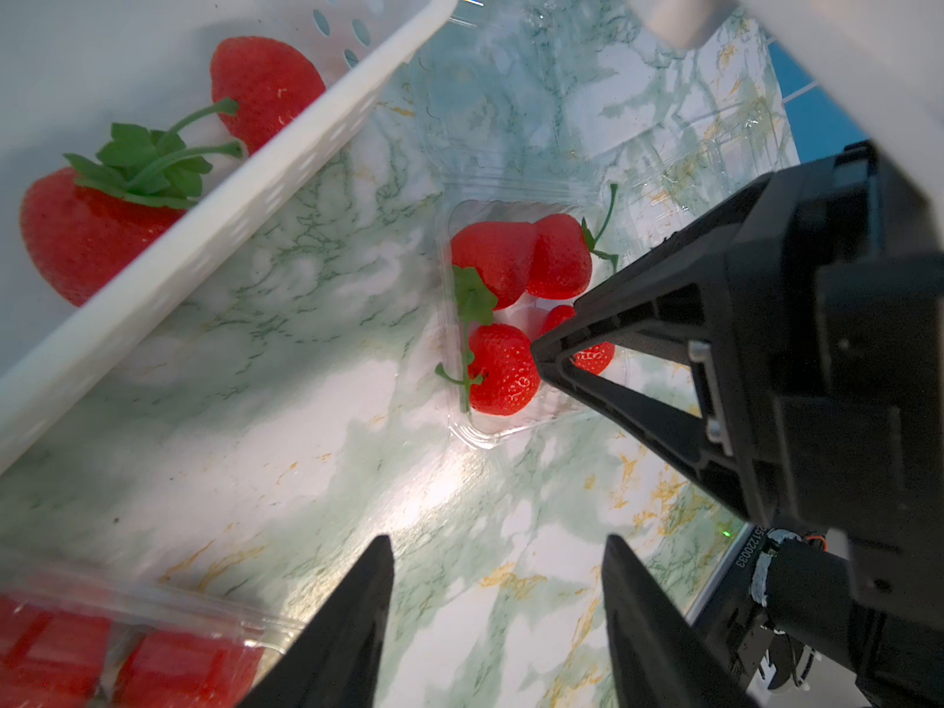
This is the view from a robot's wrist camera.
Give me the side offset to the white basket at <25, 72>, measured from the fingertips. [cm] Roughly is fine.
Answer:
15 centimeters left
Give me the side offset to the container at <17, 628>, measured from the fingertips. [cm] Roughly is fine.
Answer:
13 centimeters left
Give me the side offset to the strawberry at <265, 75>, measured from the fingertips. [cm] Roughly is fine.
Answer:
8 centimeters left
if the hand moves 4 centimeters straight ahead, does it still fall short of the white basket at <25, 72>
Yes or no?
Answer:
yes
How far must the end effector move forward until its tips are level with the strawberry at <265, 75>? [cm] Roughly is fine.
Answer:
about 9 centimeters
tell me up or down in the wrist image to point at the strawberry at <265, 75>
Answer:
up
